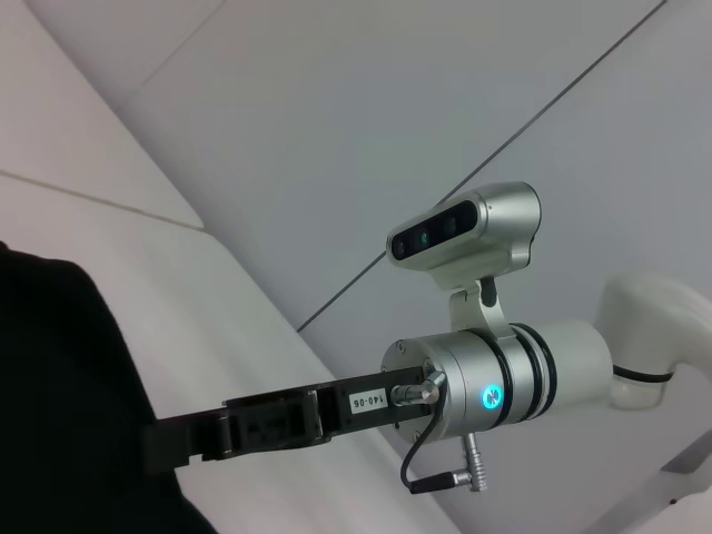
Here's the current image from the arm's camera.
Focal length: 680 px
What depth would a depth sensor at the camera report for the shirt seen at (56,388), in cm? 33.4 cm.
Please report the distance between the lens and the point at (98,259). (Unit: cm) 50.7 cm.
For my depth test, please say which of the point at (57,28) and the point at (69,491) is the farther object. The point at (57,28).
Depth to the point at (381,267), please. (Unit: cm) 79.4 cm.
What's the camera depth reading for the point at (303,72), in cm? 81.5 cm.
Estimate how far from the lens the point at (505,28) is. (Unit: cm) 76.1 cm.
